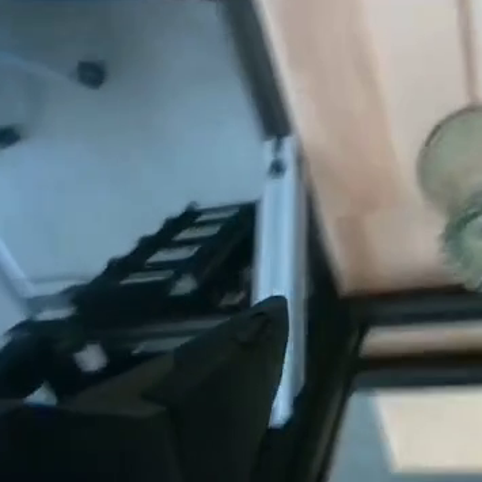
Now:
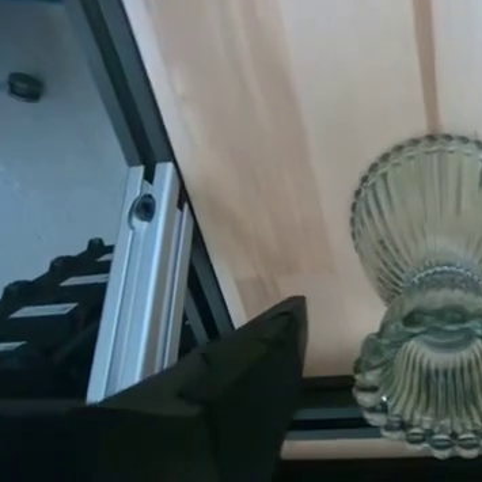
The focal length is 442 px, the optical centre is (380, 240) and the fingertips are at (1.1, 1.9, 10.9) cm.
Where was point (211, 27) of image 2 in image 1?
[322, 43]
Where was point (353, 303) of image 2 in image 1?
[415, 230]
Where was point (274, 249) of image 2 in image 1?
[363, 193]
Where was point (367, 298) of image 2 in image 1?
[426, 224]
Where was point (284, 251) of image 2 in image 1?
[369, 195]
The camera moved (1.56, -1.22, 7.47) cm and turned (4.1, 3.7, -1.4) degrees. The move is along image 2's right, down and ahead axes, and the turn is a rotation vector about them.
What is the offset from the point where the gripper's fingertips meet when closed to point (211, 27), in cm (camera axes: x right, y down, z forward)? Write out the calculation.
Match in image 1: (322, 43)
Lens distortion: small
With the camera's turn undone = (322, 43) rotated by (-4.1, -3.7, 1.4) degrees = (299, 76)
Shift in x = 299 - 211 = 88 px
Pixels from centre = 299 - 380 = -81 px
Depth = (focal length · move right - pixels from centre · move ahead) / shift = (442 · 1.56 - (-81) · 7.47) / 88 = (689.52 - (-605.07)) / 88 = 1294.59 / 88 = 14.7 cm
Right of the camera = (x - centre x) · depth / focal length = (211 - 380) · 14.7 / 442 = -5.6 cm
Down from the camera = (y - centre y) · depth / focal length = (27 - 240) · 14.7 / 442 = -7.1 cm
Offset = (right, down, depth) - fingertips = (-5.6, -7.1, 14.7) - (1.1, 1.9, 10.9) = (-6.7, -9.0, 3.8) cm
If I closed now, would that point be between the fingertips? no
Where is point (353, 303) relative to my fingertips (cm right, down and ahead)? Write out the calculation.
Match in image 1: (415, 230)
Lens distortion: small
With the camera's turn undone = (415, 230) rotated by (-4.1, -3.7, 1.4) degrees = (386, 262)
Shift in y = 262 - 303 = -41 px
Pixels from centre = 262 - 240 = 22 px
Depth = (focal length · move down - pixels from centre · move ahead) / shift = (442 · (-1.22) - 22 · 7.47) / (-41) = (-539.24 - 164.34) / (-41) = -703.58 / (-41) = 17.2 cm
Right of the camera = (x - centre x) · depth / focal length = (353 - 380) · 17.2 / 442 = -1.1 cm
Down from the camera = (y - centre y) · depth / focal length = (303 - 240) · 17.2 / 442 = 2.5 cm
Offset = (right, down, depth) - fingertips = (-1.1, 2.5, 17.2) - (1.1, 1.9, 10.9) = (-2.2, 0.6, 6.3) cm
If I closed now, would that point be between the fingertips? no
